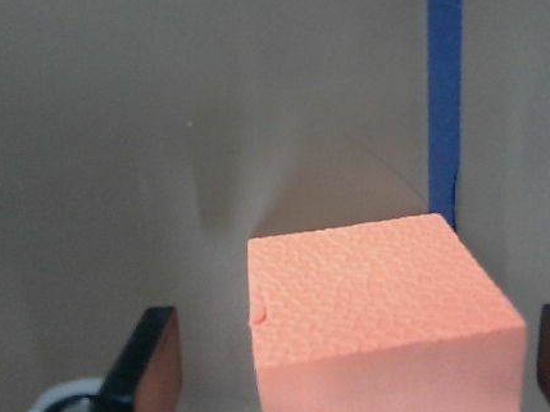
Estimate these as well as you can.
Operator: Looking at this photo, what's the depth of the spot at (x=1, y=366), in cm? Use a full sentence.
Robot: The camera is separated from the spot at (x=1, y=366) by 18.9 cm.
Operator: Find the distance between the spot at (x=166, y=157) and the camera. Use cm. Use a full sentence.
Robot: Along the camera's viewing axis, the spot at (x=166, y=157) is 16.8 cm out.
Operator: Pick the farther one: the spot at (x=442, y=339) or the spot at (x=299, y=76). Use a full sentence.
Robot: Out of the spot at (x=442, y=339) and the spot at (x=299, y=76), the one further from the camera is the spot at (x=299, y=76).
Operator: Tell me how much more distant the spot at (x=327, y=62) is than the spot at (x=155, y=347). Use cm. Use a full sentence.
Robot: In this image, the spot at (x=327, y=62) is behind the spot at (x=155, y=347) by roughly 3.3 cm.
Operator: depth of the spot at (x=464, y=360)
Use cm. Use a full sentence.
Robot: The distance from the camera to the spot at (x=464, y=360) is 12.8 cm.
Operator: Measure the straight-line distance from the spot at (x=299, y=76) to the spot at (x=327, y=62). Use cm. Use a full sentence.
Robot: The distance of the spot at (x=299, y=76) from the spot at (x=327, y=62) is about 0.9 cm.
